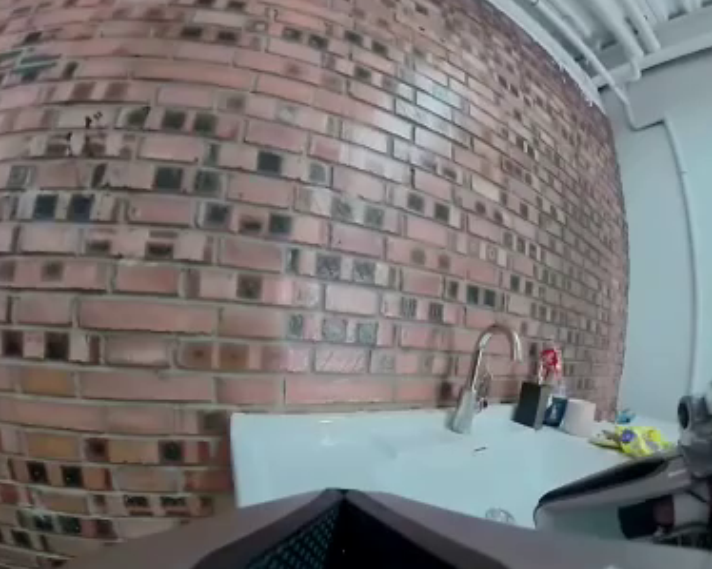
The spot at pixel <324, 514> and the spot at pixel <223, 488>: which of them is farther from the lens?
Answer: spot at pixel <223, 488>
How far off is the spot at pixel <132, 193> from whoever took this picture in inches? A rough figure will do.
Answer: 16
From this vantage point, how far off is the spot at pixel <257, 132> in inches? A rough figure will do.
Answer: 21
